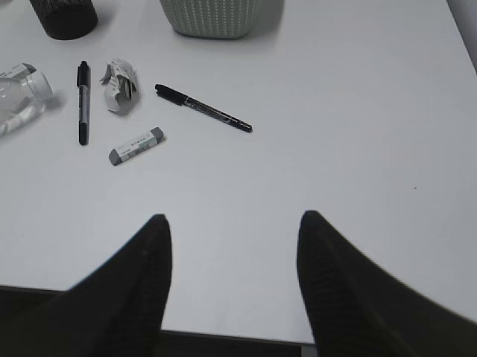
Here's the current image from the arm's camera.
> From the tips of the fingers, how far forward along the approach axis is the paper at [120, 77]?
340 millimetres
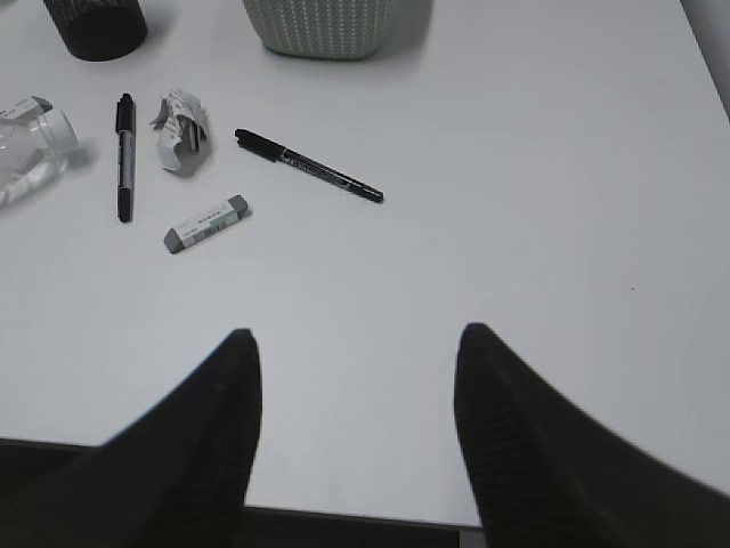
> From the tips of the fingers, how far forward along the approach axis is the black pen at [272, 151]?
348 millimetres
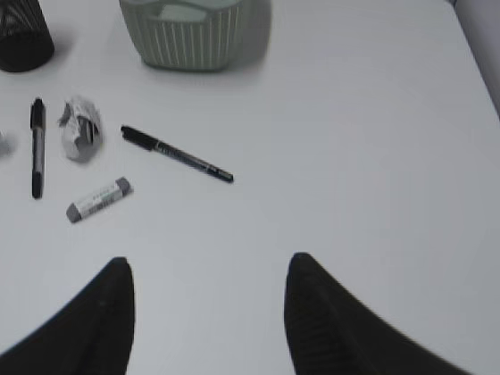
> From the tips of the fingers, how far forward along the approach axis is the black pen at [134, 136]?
357 millimetres
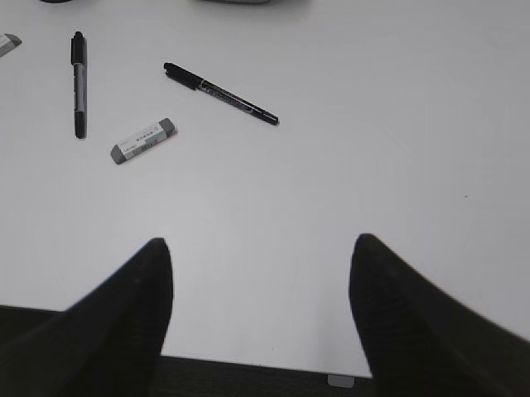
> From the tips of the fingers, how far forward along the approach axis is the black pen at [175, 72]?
339 millimetres
